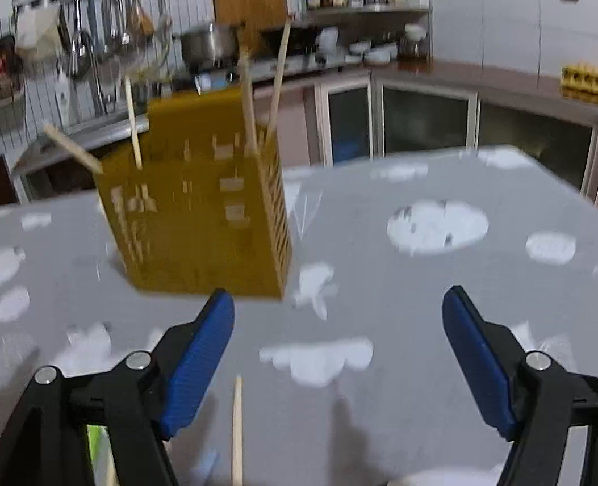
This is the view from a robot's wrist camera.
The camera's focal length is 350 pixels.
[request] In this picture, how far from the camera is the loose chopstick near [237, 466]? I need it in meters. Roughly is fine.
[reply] Its depth is about 0.18 meters.
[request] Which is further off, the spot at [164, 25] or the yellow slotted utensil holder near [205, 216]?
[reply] The more distant is the spot at [164, 25].
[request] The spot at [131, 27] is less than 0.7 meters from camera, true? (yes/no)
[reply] No.
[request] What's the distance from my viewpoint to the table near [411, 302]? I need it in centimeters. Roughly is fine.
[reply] That's 27 centimeters.
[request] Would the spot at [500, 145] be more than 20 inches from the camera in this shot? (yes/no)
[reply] Yes.
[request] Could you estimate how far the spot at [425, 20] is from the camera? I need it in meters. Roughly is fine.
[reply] 1.59 meters, roughly.
